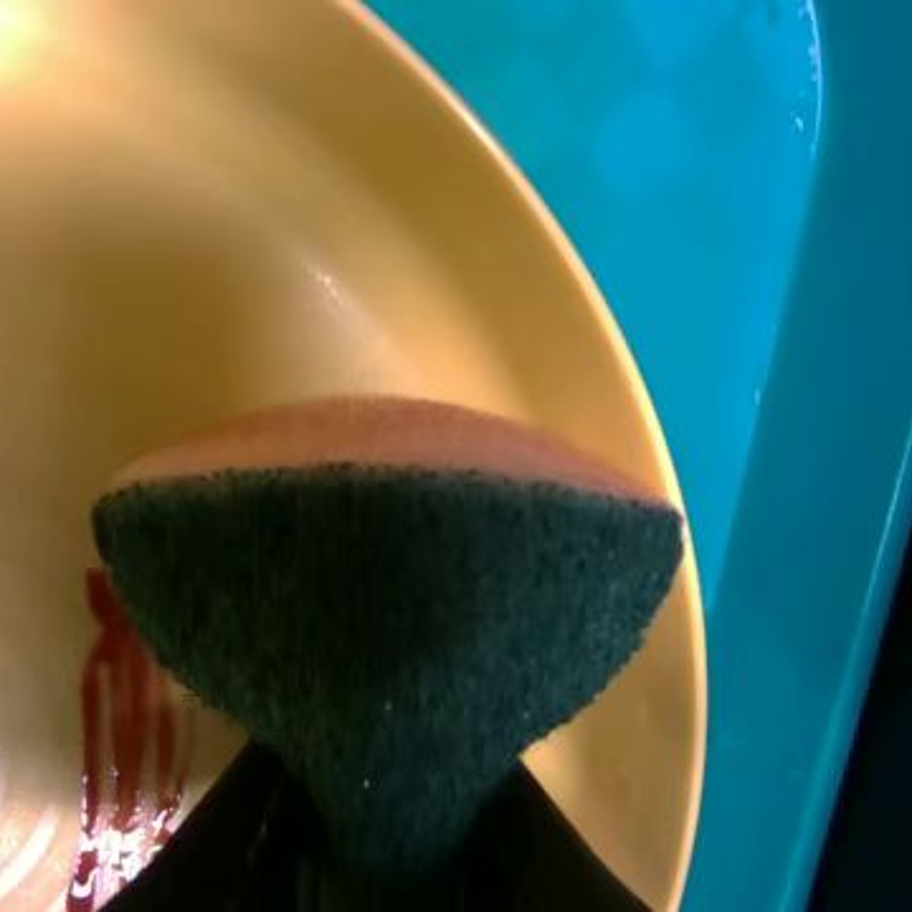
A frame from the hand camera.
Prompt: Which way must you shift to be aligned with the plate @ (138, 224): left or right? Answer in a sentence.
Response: Relative to the gripper, the plate @ (138, 224) is on the left.

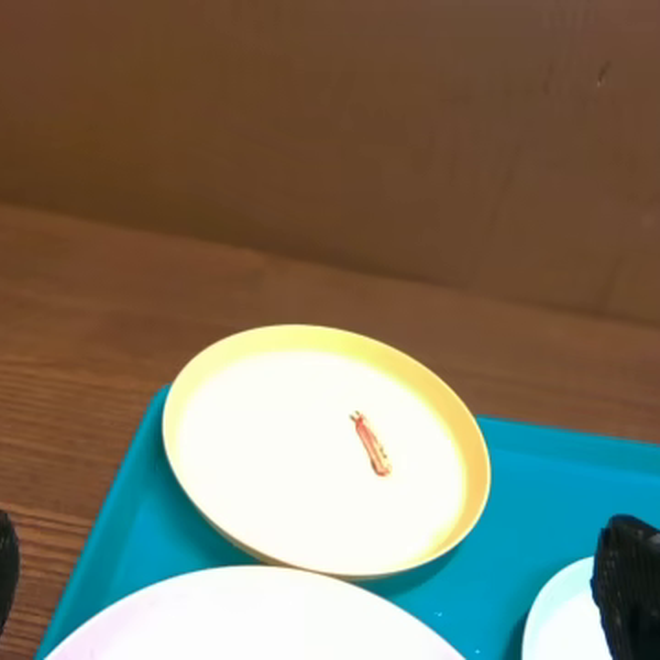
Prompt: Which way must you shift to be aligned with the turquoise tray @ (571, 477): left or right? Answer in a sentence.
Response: Relative to the gripper, the turquoise tray is on the right.

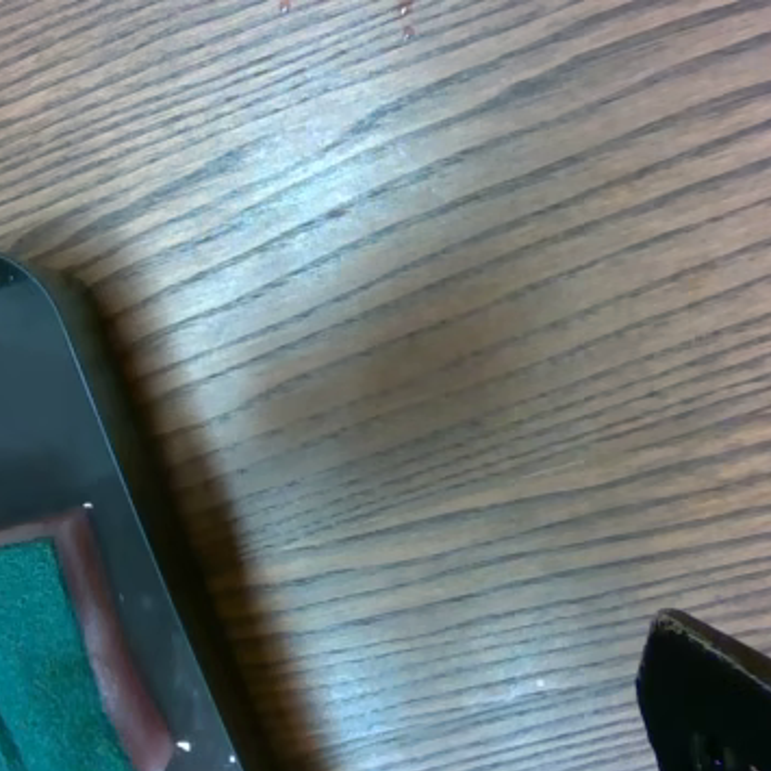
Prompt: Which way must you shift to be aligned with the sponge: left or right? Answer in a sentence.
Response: Relative to the gripper, the sponge is on the left.

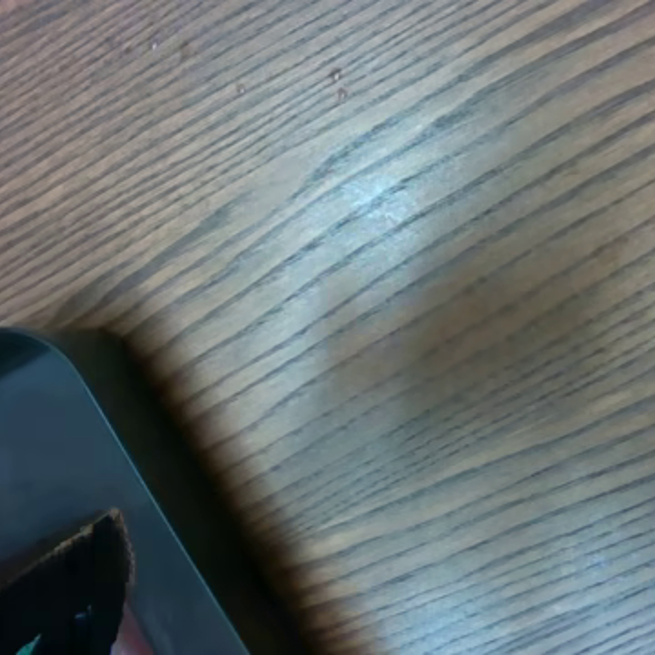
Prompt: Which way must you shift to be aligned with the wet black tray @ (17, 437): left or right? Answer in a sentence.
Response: Relative to the gripper, the wet black tray is on the left.

